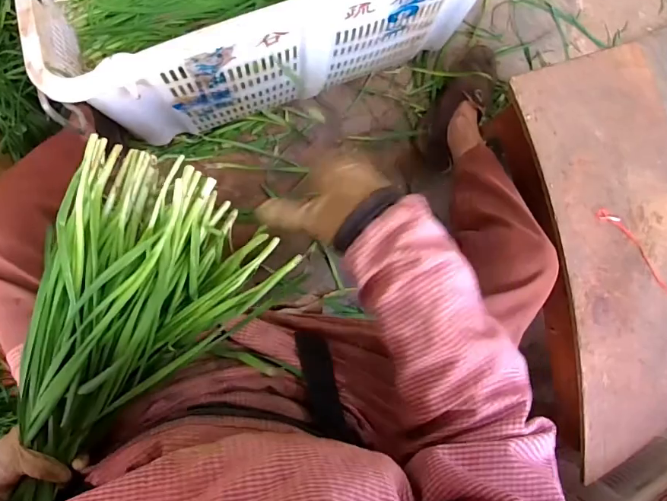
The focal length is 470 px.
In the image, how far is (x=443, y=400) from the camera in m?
0.335

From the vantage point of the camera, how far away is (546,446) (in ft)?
1.027

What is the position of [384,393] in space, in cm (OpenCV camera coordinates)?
(5.8, 14.1, 45.3)

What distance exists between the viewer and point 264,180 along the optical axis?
0.813 metres

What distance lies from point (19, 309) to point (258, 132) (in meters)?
0.534

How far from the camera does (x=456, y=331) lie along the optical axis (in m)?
0.332

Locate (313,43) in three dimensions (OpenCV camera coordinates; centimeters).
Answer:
(-1.5, -26.2, 56.1)

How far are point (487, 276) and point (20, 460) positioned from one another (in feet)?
1.516

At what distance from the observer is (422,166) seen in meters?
0.848

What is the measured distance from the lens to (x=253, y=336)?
1.482 feet

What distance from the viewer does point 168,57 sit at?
44.3cm

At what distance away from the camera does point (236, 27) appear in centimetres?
45.2

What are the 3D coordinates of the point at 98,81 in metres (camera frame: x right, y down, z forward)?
(-0.253, -0.187, 0.443)

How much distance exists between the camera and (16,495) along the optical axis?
294 mm

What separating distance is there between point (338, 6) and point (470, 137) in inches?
13.27
